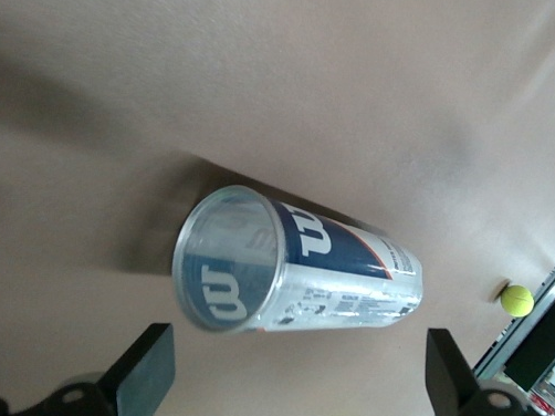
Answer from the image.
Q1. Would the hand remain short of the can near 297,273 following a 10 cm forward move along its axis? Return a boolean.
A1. False

